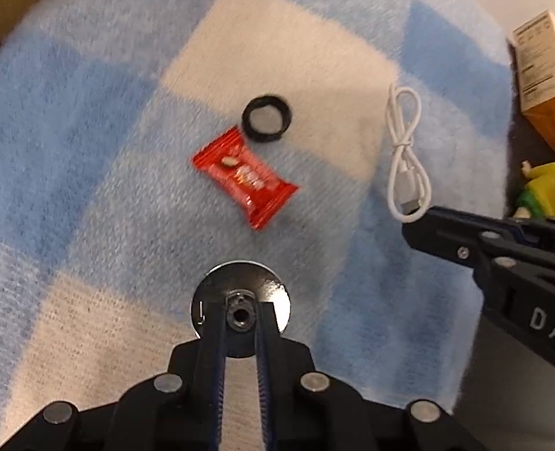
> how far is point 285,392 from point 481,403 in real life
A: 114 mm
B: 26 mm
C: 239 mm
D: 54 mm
C
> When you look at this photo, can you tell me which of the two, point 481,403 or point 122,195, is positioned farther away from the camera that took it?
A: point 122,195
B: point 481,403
B
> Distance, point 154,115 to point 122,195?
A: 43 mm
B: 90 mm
A
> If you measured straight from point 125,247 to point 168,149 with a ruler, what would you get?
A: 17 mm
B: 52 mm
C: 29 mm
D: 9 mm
B
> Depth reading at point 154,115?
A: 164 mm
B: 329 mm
A
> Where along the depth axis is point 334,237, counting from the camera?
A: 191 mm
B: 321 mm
A
